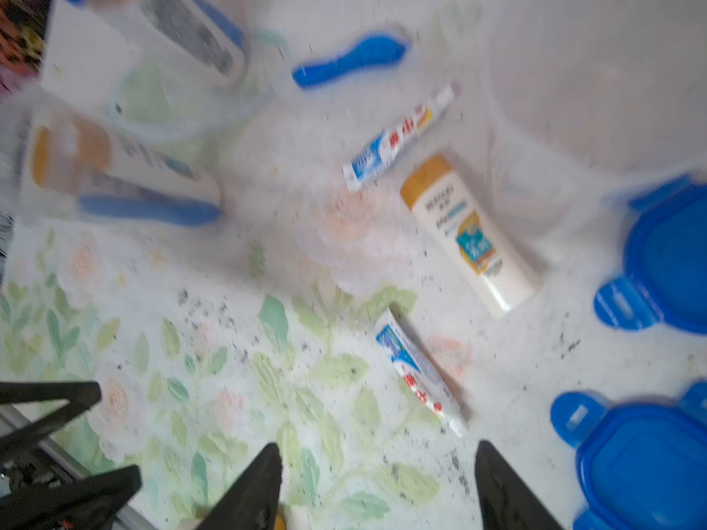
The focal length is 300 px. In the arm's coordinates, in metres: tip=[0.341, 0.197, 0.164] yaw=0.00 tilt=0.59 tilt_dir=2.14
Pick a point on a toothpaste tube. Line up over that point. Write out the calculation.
Toothpaste tube: at (418, 371)
Where the gripper would land: (444, 355)
Offset right in the image ~ -0.018 m
Offset up in the image ~ -0.010 m
Image right, in the arm's axes = (cos(yaw), sin(yaw)) = (cos(0.00), sin(0.00)) = (1.000, 0.000)
Image up, in the arm's axes = (-sin(yaw), cos(yaw)) = (0.000, 1.000)
Move = offset right * image right + offset up * image up = -0.018 * (1.000, 0.000) + (-0.010) * (0.000, 1.000) = (-0.018, -0.010) m
New position = tip + move = (0.341, 0.197) + (-0.018, -0.010) = (0.323, 0.187) m
Distance to move = sqrt((-0.018)**2 + (-0.010)**2) = 0.021 m
Lined up before moving (within 0.02 m)? 0.021 >= 0.02, so no
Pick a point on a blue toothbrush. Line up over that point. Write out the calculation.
Blue toothbrush: at (349, 61)
Where the gripper would land: (444, 355)
Offset right in the image ~ -0.080 m
Offset up in the image ~ 0.234 m
Image right, in the arm's axes = (cos(yaw), sin(yaw)) = (cos(0.00), sin(0.00)) = (1.000, 0.000)
Image up, in the arm's axes = (-sin(yaw), cos(yaw)) = (0.000, 1.000)
Move = offset right * image right + offset up * image up = -0.080 * (1.000, 0.000) + 0.234 * (0.000, 1.000) = (-0.080, 0.234) m
New position = tip + move = (0.341, 0.197) + (-0.080, 0.234) = (0.261, 0.431) m
Distance to move = sqrt((-0.080)**2 + 0.234**2) = 0.247 m
Lined up before moving (within 0.02 m)? 0.247 >= 0.02, so no
